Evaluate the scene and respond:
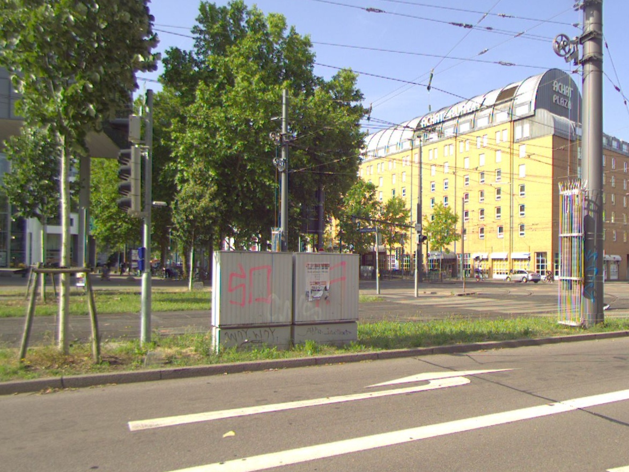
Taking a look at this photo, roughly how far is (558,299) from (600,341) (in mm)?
2267

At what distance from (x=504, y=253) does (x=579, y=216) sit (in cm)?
6890

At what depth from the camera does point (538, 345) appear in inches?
339

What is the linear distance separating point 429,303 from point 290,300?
40.2ft

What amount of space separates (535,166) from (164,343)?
2825 inches

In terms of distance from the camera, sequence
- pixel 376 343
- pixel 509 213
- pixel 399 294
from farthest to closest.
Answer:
pixel 509 213
pixel 399 294
pixel 376 343

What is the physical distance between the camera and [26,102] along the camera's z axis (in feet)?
21.9

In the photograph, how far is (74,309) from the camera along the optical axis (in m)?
16.4

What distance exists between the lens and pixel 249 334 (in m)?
7.94

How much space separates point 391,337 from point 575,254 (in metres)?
4.73

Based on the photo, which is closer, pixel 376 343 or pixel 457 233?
pixel 376 343

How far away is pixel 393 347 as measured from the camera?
7.84m

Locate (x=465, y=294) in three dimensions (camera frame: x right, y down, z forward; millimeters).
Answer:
(7331, 2736, 24957)

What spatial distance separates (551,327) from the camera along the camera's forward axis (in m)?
10.2

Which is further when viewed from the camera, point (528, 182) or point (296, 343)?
point (528, 182)

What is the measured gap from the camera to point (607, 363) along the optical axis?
277 inches

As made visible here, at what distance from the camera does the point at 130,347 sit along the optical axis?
814 cm

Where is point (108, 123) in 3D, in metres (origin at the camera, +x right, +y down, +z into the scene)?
(-3.64, -1.92, 9.85)

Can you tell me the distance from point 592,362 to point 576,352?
583 mm

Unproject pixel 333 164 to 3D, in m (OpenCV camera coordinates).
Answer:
(1.56, -5.49, 43.03)

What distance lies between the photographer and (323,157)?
38.3 m

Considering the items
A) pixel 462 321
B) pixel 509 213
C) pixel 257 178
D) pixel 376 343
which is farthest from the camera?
pixel 509 213

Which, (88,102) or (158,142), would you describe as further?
(158,142)
